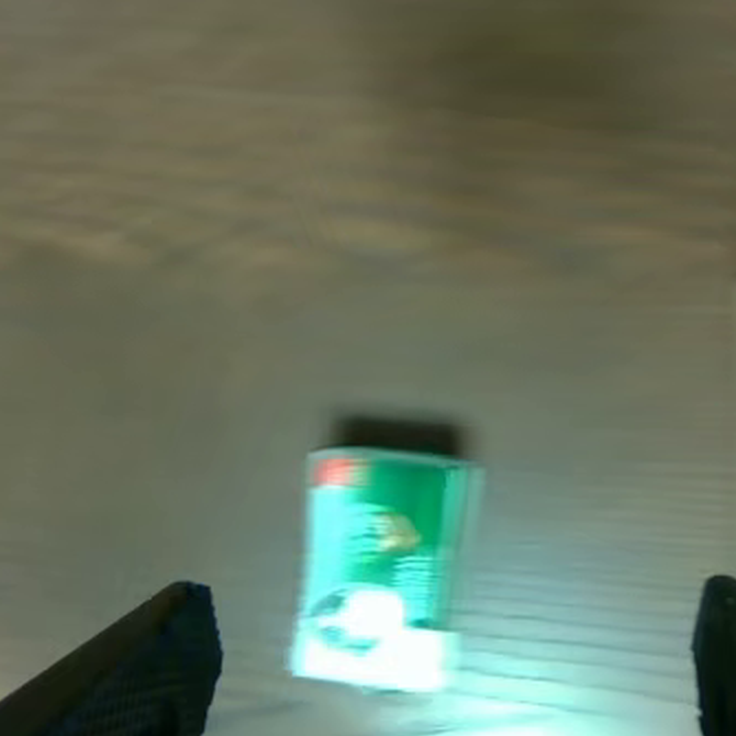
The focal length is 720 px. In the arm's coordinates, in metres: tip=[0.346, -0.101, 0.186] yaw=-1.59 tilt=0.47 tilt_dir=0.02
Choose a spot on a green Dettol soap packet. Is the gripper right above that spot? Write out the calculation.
Green Dettol soap packet: at (385, 497)
Spot straight below the gripper: (443, 462)
Gap right in the image: about -0.021 m
Gap up in the image: about -0.012 m
Image right, in the arm's axes = (cos(yaw), sin(yaw)) = (cos(-1.59), sin(-1.59)) = (-0.019, -1.000)
Image up, in the arm's axes = (-sin(yaw), cos(yaw)) = (1.000, -0.019)
Move = gap right * image right + gap up * image up = -0.021 * (-0.019, -1.000) + (-0.012) * (1.000, -0.019) = (-0.012, 0.021) m
Goal = tip + move = (0.346, -0.101) + (-0.012, 0.021) = (0.334, -0.080) m
Distance to move = sqrt((-0.012)^2 + 0.021^2) = 0.024 m
Lined up (within 0.02 m)? 0.024 >= 0.02, so no
